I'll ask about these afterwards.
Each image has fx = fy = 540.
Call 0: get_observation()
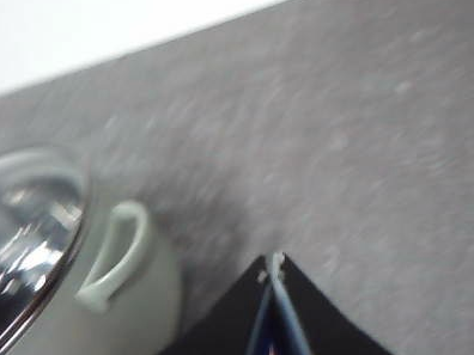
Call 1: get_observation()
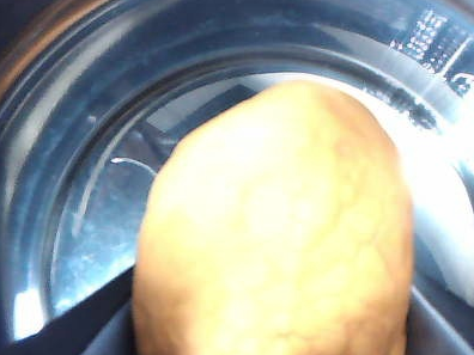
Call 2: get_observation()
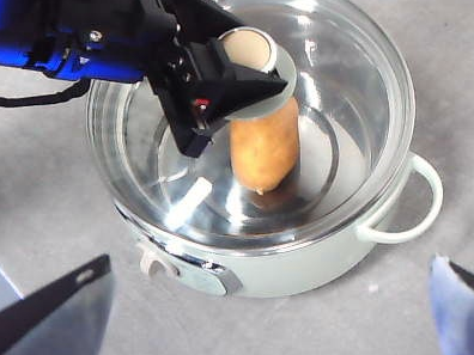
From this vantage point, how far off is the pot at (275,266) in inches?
About 14.8 inches.
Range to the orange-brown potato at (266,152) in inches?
Close to 16.7 inches.
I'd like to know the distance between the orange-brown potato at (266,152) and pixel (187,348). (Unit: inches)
I'd say 7.3 inches.
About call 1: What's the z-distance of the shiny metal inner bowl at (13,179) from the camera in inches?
Its depth is about 6.5 inches.
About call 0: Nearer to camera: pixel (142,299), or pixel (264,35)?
Should be pixel (142,299).
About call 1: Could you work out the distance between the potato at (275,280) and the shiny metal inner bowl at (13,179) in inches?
Just about 4.2 inches.
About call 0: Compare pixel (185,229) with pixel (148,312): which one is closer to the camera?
Closer: pixel (148,312)
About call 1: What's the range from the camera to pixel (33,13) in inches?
About 5.6 inches from the camera.
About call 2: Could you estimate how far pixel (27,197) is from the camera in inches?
About 21.9 inches.
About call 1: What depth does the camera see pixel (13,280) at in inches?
Close to 6.8 inches.
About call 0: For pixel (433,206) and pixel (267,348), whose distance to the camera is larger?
It would be pixel (433,206).
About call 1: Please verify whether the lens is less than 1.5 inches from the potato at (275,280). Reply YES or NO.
NO.
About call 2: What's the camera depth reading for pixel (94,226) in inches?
Around 21.0 inches.
